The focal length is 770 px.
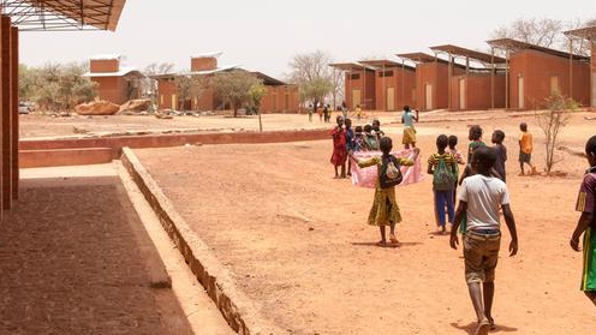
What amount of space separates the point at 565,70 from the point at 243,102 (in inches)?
1132

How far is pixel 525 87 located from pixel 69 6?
3359 centimetres

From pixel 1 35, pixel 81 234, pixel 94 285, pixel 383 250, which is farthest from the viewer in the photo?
pixel 1 35

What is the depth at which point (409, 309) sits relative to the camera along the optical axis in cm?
650

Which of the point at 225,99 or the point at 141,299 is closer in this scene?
the point at 141,299

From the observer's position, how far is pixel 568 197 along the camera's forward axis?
14.5m

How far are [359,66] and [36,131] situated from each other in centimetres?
3376

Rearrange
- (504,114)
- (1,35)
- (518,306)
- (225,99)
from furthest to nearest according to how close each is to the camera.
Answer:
(225,99)
(504,114)
(1,35)
(518,306)

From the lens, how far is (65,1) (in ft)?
61.1

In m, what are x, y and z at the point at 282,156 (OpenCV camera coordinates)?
(-0.47, -0.34, 24.14)

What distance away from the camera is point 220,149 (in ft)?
85.5

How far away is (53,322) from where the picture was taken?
21.3 feet

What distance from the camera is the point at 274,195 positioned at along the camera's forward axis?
599 inches

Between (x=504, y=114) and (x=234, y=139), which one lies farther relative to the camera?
(x=504, y=114)

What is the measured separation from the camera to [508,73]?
159 ft

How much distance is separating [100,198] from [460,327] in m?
10.6

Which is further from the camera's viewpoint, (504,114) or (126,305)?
(504,114)

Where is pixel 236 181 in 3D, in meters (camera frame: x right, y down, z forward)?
(-1.38, 0.32, 17.33)

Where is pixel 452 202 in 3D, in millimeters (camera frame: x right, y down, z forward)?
(2069, 466, 10348)

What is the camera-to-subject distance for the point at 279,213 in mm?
12658

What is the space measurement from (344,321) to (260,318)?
0.71m

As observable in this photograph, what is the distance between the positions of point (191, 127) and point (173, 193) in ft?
90.8

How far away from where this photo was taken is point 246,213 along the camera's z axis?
12.7 metres
